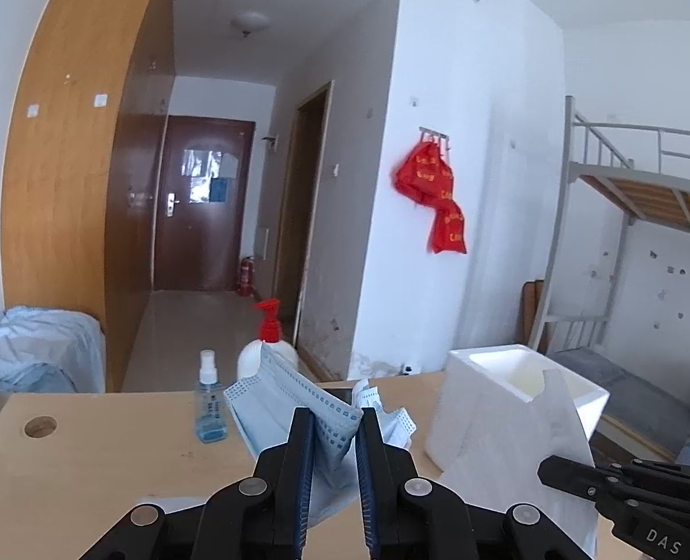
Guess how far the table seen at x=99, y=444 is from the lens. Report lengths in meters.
The camera is 0.36 m from the table seen at x=99, y=444.
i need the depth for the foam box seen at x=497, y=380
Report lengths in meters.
0.37 m.
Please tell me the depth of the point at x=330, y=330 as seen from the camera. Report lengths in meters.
The depth is 2.13 m.
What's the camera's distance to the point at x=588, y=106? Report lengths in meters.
2.02 m, roughly.
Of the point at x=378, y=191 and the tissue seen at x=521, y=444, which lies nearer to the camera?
Pretty sure it's the tissue seen at x=521, y=444.
